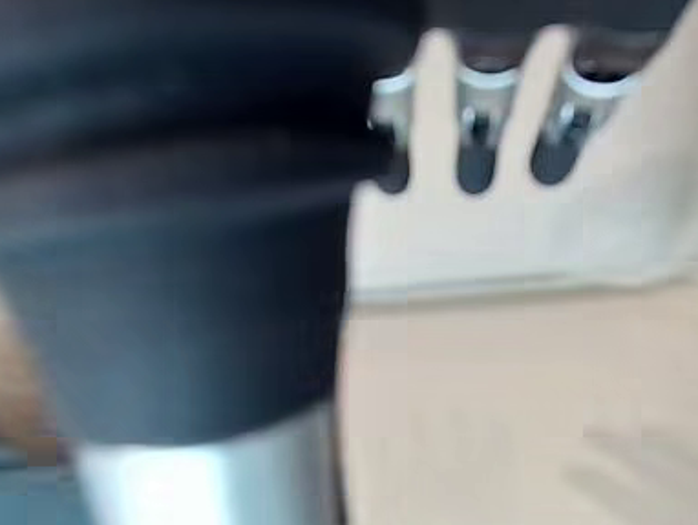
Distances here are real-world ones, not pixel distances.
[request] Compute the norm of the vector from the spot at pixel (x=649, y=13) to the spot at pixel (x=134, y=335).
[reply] Somewhere around 7.2 cm.
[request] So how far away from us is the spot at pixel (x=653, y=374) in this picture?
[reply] About 23.7 cm.
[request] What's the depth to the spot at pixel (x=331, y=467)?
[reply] 6.8 cm.
